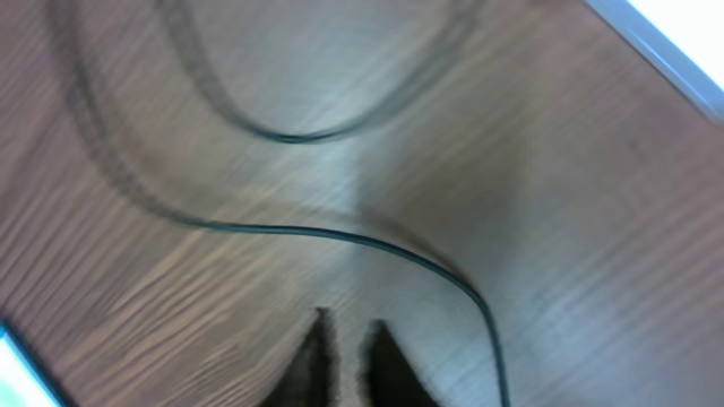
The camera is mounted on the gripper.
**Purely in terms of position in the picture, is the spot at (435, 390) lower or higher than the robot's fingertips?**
lower

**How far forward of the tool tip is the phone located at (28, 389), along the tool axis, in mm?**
104 millimetres

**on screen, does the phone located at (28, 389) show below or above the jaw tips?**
below

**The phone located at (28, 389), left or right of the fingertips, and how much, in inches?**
9.1 inches to the left

